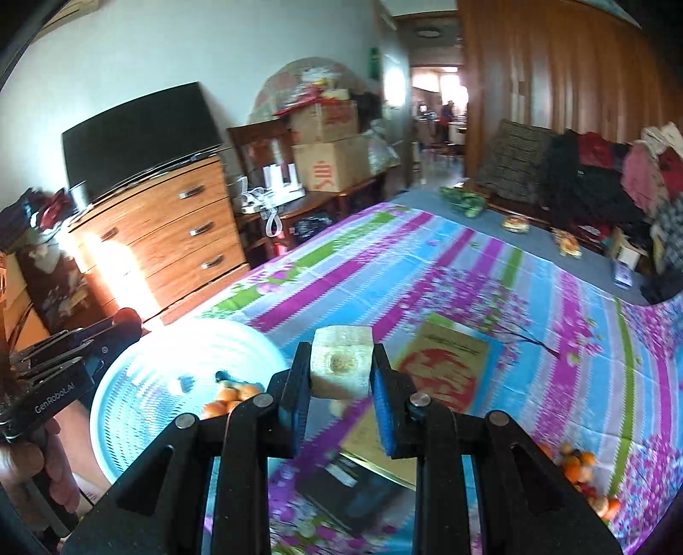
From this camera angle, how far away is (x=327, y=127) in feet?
4.591

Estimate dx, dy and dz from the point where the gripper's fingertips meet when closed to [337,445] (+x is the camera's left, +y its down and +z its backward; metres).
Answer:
(0.008, 0.212, -0.220)

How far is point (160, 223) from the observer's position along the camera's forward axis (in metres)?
0.899

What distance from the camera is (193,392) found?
1.359ft

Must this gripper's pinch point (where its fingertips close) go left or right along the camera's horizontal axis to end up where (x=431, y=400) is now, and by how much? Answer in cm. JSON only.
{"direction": "right", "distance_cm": 2.8}

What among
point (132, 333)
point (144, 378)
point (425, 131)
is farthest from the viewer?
point (425, 131)

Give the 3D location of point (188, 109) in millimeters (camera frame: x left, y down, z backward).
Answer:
(815, -923, -983)

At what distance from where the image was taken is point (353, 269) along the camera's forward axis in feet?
2.351

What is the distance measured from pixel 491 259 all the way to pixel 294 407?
82.9 cm

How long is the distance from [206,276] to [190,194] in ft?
1.349

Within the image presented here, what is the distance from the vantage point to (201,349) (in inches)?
17.07

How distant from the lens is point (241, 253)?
1.272 meters

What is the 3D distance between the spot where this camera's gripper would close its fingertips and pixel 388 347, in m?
0.400

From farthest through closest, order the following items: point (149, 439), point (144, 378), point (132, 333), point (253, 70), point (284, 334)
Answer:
point (253, 70) > point (284, 334) > point (144, 378) > point (149, 439) > point (132, 333)

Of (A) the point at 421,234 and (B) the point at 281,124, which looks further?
(B) the point at 281,124

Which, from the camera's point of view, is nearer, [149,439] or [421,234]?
[149,439]

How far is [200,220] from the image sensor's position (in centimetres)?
104.5

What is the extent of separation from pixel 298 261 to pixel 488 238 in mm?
671

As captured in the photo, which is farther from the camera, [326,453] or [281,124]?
[281,124]

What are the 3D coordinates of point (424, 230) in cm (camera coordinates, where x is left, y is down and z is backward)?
(-29.4, -19.1, -89.0)

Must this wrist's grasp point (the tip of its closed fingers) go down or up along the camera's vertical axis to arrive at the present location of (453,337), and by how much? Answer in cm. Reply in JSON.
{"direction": "down", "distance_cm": 4.6}

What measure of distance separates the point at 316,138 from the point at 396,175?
3.707 feet

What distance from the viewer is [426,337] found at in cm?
38.4

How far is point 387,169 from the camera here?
6.101 feet

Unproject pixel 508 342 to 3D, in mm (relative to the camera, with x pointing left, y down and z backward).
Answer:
(-366, 128, -482)

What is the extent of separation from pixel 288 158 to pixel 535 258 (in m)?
1.505

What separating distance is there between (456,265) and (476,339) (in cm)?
39.7
